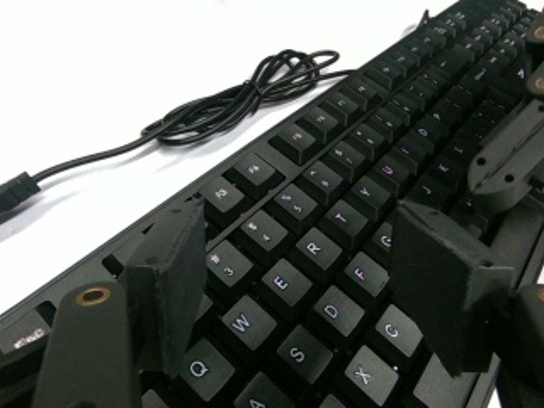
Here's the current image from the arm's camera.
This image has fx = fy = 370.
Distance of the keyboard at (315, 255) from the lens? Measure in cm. 13.5 cm
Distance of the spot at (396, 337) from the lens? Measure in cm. 12.3 cm
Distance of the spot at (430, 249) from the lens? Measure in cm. 7.6 cm
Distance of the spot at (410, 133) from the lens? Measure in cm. 18.5 cm
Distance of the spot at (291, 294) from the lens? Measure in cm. 12.4 cm
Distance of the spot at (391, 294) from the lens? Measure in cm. 13.5 cm
